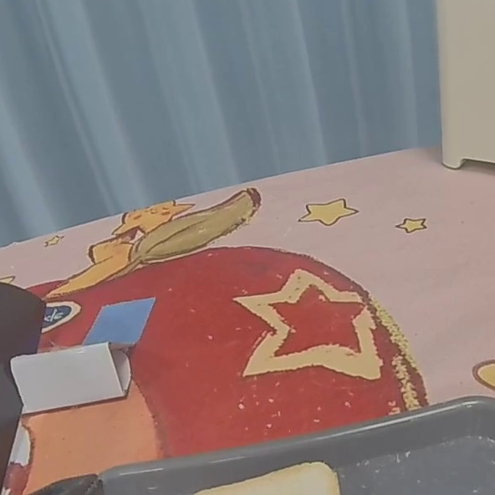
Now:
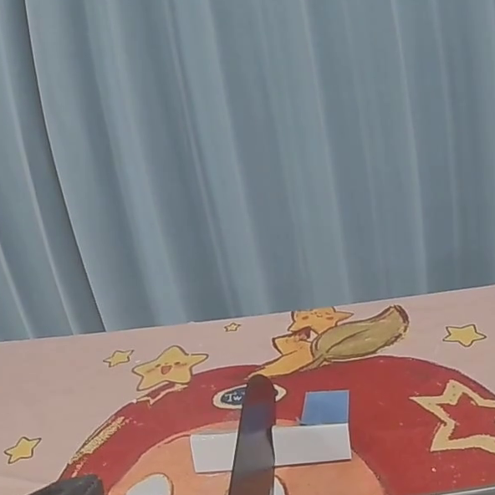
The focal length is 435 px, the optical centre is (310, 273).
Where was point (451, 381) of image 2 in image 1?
[298, 271]
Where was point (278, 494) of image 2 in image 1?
[21, 455]
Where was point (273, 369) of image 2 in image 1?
[78, 282]
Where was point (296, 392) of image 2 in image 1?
[91, 308]
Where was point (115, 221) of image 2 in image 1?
out of view
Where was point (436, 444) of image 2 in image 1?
[255, 364]
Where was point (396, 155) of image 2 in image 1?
[281, 38]
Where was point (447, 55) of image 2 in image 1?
out of view
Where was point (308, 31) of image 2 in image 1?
out of view
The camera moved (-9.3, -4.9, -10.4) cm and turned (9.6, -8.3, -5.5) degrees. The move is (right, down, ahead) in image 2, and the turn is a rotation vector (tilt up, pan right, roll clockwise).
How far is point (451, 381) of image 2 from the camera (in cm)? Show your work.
Match in image 1: (298, 271)
Lens distortion: too large to triangulate
Depth by eye ≈ 35.3 cm
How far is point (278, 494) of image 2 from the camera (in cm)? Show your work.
Match in image 1: (21, 455)
Lens distortion: too large to triangulate
Depth by eye ≈ 27.2 cm
